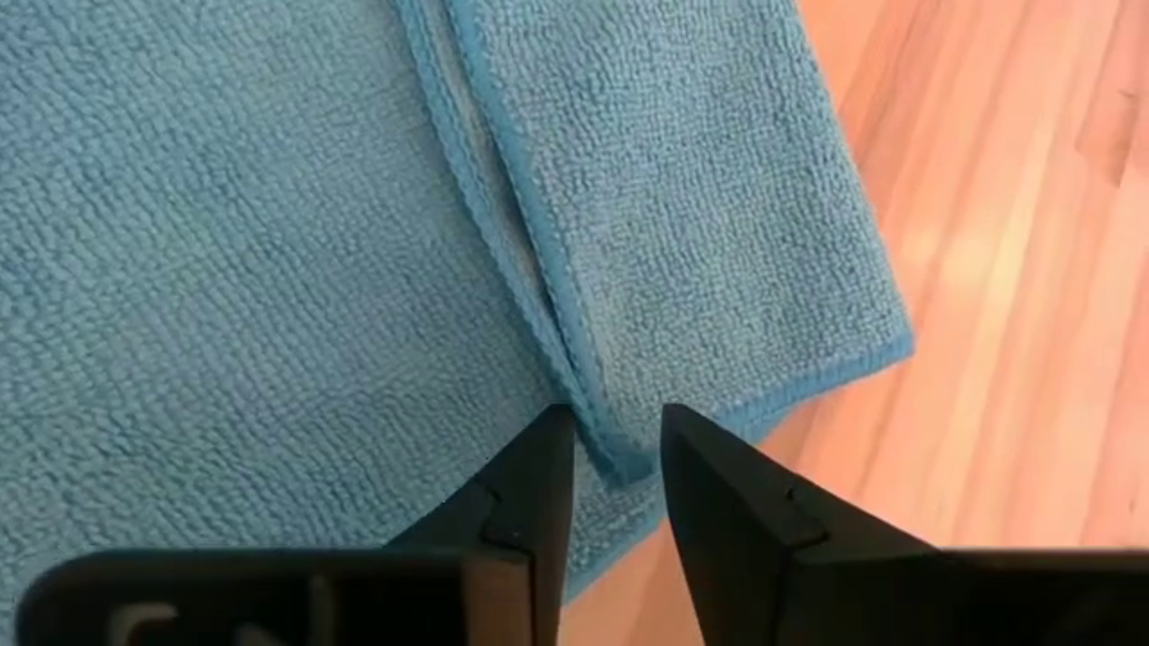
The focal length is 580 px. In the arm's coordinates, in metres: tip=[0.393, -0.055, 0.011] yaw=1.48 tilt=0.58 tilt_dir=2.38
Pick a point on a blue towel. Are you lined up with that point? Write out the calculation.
Blue towel: pixel (392, 221)
Where the gripper would land: (597, 419)
Gap right in the picture ≈ -0.042 m
Gap up in the picture ≈ 0.039 m
Picture right, in the arm's axes = (cos(yaw), sin(yaw)) = (cos(1.48), sin(1.48)) = (0.091, 0.996)
Picture up, in the arm's axes = (-sin(yaw), cos(yaw)) = (-0.996, 0.091)
Move = gap right × picture right + gap up × picture up = -0.042 × (0.091, 0.996) + 0.039 × (-0.996, 0.091) = (-0.043, -0.038) m
Goal = tip + move = (0.393, -0.055) + (-0.043, -0.038) = (0.350, -0.093) m
Length of the move = √((-0.043)² + (-0.038)²) = 0.057 m
Lined up (within 0.02 m)? 0.057 ≥ 0.02, so no
